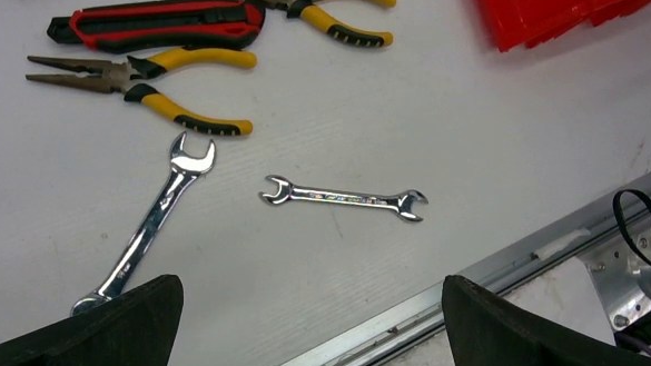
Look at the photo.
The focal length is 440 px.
The gap between the jaw tips and the long wrench at (153, 230) is about 216mm.
Horizontally, the small wrench at (343, 198) is offset from the gripper to the right.
Looking down the gripper's axis, the fingertips are behind the small wrench at (343, 198) by 179mm.
